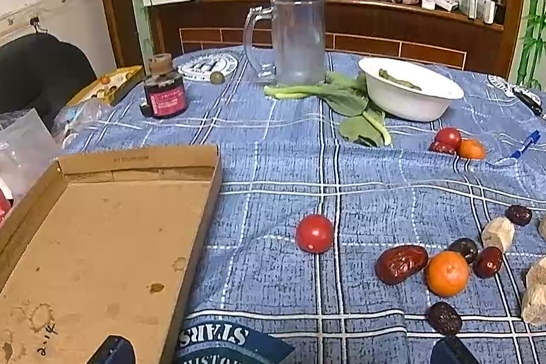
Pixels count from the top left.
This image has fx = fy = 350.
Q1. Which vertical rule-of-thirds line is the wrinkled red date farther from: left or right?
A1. left

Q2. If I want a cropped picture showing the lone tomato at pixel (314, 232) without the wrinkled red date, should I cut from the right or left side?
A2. right

